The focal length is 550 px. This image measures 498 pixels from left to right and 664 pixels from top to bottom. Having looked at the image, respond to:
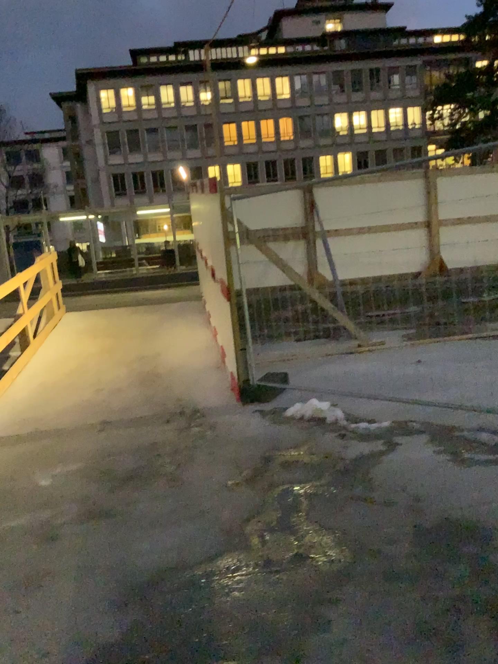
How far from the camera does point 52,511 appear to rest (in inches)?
133

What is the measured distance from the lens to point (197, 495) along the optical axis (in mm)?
3418

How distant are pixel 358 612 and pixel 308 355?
2907 mm

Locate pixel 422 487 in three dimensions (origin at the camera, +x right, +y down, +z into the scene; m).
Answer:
(1.02, 0.95, 3.19)

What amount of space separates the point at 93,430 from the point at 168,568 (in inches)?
95.2

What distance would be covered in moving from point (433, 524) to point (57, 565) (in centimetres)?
191

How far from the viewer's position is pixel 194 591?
96.7 inches

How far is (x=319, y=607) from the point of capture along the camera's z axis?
89.1 inches

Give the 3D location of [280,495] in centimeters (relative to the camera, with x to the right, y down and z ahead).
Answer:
(19, 103, 331)

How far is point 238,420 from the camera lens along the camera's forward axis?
4754mm

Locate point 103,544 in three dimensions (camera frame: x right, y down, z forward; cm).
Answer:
(-77, 117, 292)

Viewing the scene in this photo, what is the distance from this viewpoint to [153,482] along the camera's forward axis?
3670 millimetres

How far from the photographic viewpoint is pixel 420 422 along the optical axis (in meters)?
4.23

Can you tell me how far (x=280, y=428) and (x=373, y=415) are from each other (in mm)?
773

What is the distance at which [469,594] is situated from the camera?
7.30 ft

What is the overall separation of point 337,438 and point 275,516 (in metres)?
1.22

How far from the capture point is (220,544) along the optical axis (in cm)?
282
